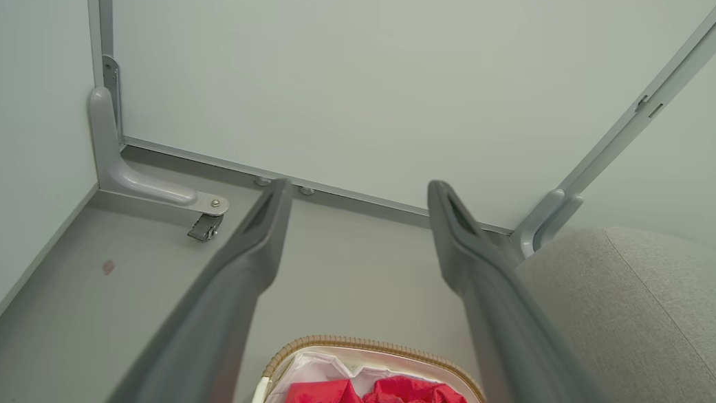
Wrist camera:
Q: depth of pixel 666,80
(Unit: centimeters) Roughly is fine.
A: 65 cm.
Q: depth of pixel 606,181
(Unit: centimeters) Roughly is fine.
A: 81 cm.
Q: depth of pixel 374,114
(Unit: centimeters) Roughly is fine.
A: 64 cm.
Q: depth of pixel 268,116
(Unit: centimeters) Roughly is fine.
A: 63 cm.
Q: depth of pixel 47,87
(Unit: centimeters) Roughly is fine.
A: 35 cm.
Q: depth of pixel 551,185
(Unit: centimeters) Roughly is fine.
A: 81 cm.
